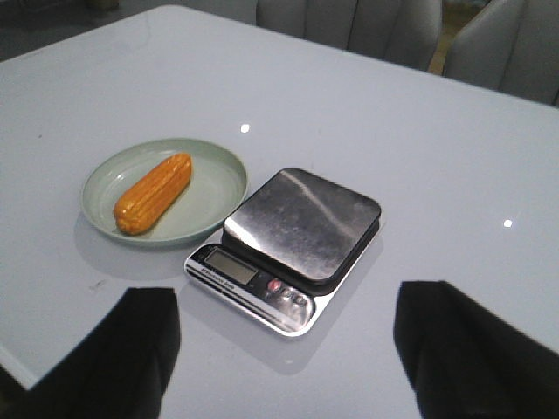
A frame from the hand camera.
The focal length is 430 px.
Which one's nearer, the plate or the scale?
the scale
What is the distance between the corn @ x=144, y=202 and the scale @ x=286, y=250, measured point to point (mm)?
167 mm
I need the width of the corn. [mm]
45 mm
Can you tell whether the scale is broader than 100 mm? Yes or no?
yes
